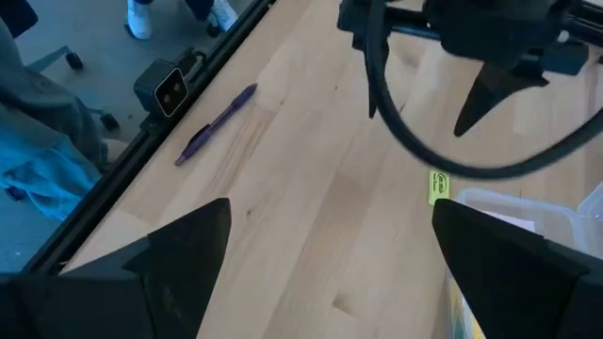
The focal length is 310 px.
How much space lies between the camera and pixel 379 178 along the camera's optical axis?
1.144ft

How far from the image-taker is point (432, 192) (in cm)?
34.6

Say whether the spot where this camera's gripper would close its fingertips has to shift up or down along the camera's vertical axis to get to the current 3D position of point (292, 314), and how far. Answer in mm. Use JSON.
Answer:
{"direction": "down", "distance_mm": 113}

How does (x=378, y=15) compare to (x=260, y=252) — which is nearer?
(x=378, y=15)

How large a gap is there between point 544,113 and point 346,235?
347 millimetres

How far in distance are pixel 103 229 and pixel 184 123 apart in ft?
0.458

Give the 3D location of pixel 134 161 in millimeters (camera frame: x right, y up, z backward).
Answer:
(-173, 8, -323)

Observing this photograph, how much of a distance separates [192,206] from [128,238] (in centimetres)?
6.5

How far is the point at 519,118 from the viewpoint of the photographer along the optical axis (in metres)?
0.414

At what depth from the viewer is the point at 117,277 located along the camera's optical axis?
0.198 feet

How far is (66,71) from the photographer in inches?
49.13

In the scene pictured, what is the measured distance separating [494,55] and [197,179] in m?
0.281

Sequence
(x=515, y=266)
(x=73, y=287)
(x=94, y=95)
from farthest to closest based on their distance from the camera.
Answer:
(x=94, y=95) → (x=515, y=266) → (x=73, y=287)

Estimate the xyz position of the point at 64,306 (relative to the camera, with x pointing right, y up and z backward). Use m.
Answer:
(-0.036, -0.021, -0.047)

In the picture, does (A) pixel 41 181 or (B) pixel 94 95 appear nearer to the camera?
(A) pixel 41 181

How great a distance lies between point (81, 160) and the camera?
2.694 ft

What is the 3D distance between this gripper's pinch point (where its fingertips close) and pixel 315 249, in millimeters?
205

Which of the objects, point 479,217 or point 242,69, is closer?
point 479,217

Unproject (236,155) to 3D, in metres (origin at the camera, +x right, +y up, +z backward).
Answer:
(-0.067, 0.015, -0.343)

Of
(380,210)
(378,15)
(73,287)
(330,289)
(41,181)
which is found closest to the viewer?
(73,287)

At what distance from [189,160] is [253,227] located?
0.104 m

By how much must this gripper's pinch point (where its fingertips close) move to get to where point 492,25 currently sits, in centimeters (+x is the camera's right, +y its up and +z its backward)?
(10.7, 10.4, -7.2)

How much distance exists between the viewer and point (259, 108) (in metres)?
0.377

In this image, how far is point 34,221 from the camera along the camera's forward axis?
100.6 cm

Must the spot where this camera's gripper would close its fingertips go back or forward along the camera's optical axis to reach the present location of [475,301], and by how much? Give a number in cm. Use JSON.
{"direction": "back", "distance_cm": 2.5}

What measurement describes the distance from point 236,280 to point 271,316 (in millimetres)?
46

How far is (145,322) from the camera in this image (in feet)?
0.216
